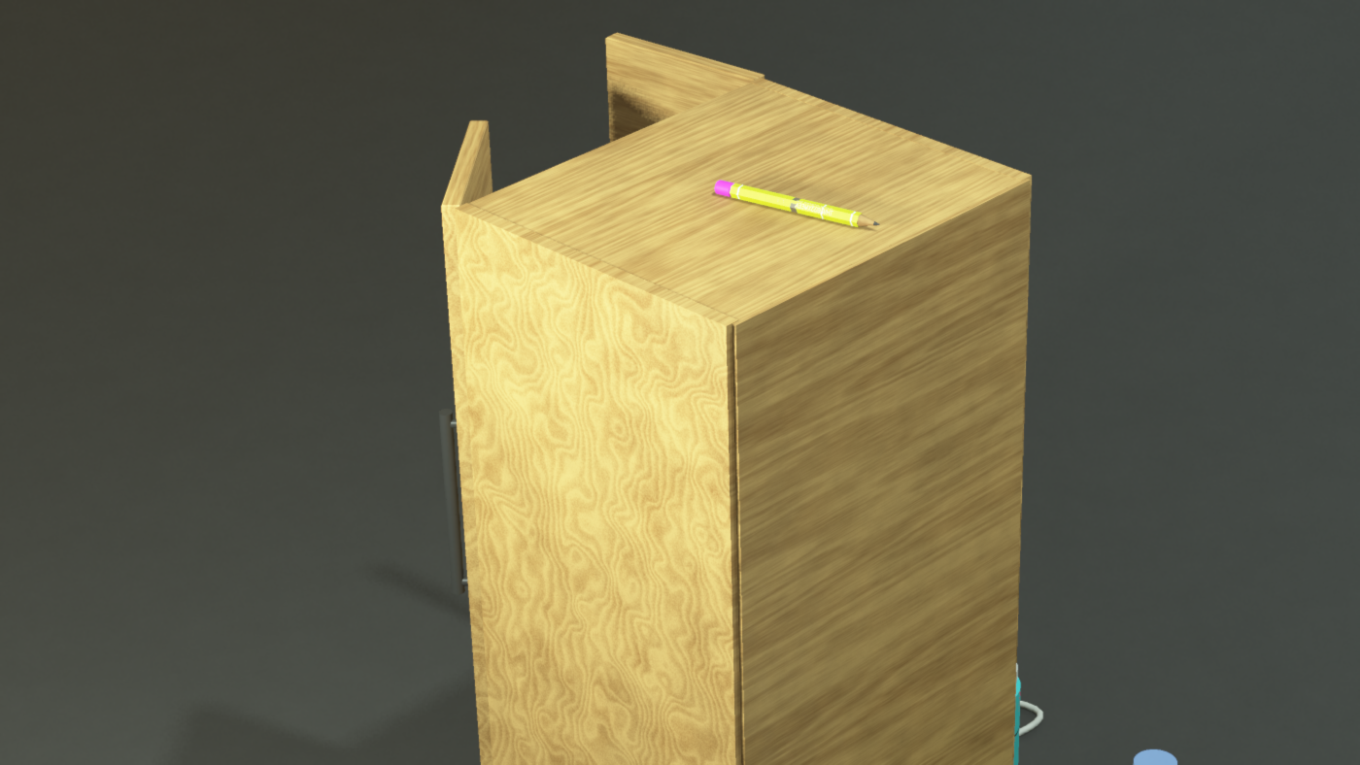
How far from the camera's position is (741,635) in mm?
2173

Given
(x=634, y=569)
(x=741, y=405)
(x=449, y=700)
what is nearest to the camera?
(x=741, y=405)

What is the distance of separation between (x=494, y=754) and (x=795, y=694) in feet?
1.05

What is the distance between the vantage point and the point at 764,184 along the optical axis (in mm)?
2247

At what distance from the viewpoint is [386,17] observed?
429.1 centimetres

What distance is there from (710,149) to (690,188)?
0.07 meters

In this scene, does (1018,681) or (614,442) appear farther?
(1018,681)

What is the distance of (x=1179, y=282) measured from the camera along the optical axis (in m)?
3.52

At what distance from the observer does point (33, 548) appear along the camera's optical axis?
3.07 metres

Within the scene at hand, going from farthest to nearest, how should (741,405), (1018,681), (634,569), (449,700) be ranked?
(449,700) → (1018,681) → (634,569) → (741,405)

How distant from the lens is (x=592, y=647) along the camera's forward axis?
2.30m

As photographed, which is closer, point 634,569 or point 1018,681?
point 634,569

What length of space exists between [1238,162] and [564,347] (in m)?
1.80

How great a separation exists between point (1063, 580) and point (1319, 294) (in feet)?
2.24

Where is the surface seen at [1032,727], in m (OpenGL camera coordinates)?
(0.314, -0.308, -2.753)

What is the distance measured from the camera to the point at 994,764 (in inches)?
97.29

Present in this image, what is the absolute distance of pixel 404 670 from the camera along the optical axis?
2.87 metres

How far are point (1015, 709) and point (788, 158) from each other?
0.56m

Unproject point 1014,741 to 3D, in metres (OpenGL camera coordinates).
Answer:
(0.281, -0.301, -2.591)

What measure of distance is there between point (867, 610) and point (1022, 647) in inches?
24.89

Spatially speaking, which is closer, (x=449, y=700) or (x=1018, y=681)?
(x=1018, y=681)

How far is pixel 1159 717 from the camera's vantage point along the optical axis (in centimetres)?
276.7

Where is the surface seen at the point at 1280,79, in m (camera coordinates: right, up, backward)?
(0.782, 0.395, -4.020)
